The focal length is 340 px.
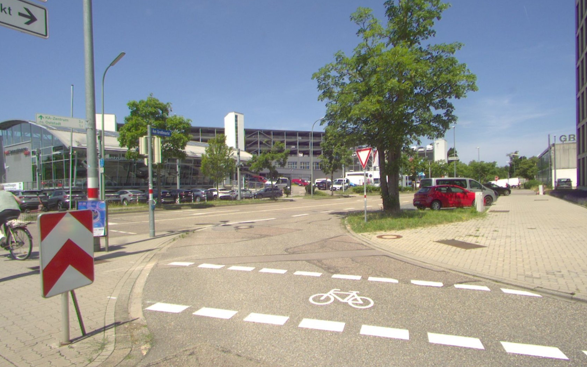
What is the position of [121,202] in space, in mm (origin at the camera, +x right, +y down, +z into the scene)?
(-13949, 1497, 27781)

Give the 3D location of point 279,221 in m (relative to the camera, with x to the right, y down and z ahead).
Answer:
(-0.66, 1.73, 16.05)

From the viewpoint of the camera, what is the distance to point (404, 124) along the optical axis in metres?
13.5

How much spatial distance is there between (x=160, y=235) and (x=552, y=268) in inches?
415

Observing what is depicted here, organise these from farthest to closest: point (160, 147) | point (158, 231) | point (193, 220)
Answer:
point (193, 220), point (158, 231), point (160, 147)

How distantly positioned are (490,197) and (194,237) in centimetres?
2020

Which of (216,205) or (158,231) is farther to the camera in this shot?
(216,205)

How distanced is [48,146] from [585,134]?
65116mm

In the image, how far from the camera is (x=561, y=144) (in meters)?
57.4

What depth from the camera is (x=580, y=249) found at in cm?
779

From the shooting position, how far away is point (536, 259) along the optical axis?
7.09 metres

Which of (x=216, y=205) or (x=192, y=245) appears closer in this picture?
(x=192, y=245)

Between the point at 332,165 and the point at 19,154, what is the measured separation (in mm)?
45120

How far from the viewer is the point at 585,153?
3885 cm

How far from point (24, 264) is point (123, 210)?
16770 mm

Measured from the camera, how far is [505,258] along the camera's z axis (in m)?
7.26

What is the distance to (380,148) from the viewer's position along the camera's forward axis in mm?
15934

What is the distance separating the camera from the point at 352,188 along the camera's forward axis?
58279mm

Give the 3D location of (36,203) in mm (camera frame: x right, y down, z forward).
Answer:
(-18093, 1383, 24171)

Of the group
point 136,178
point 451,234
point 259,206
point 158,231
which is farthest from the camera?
point 136,178

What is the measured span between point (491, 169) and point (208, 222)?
70.8 meters

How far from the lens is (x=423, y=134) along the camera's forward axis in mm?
13319

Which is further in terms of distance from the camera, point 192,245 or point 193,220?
point 193,220
